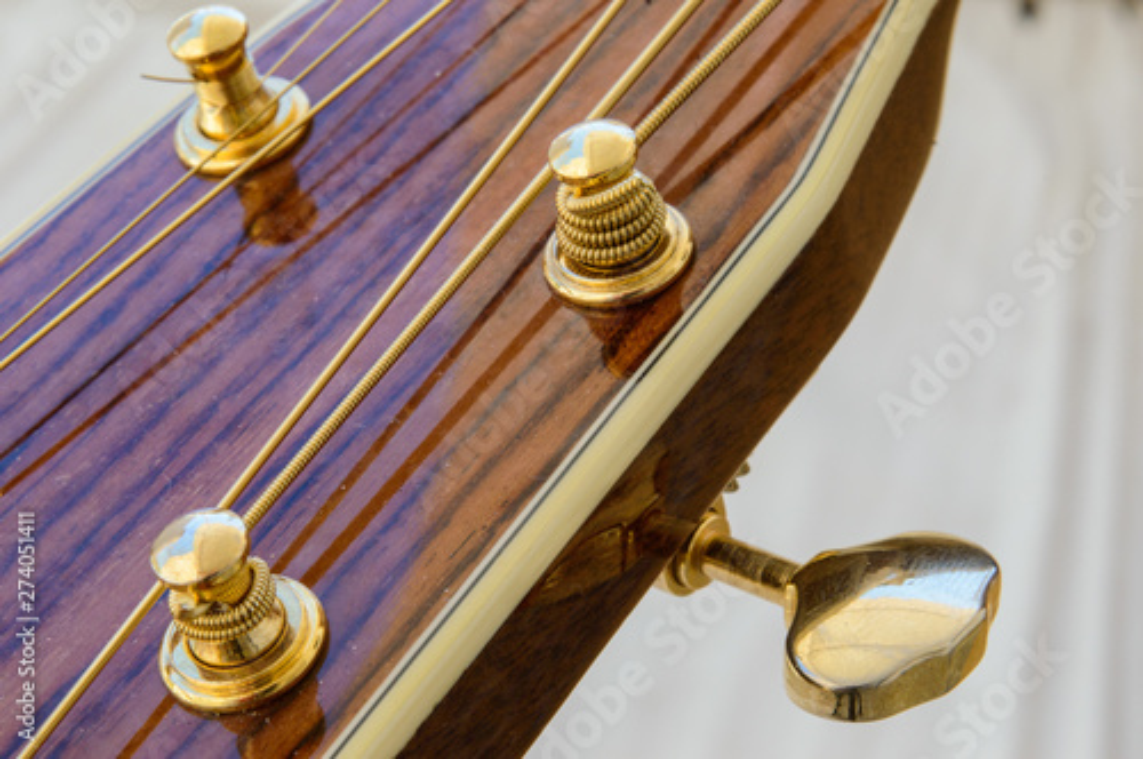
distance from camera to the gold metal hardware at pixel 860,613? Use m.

0.173

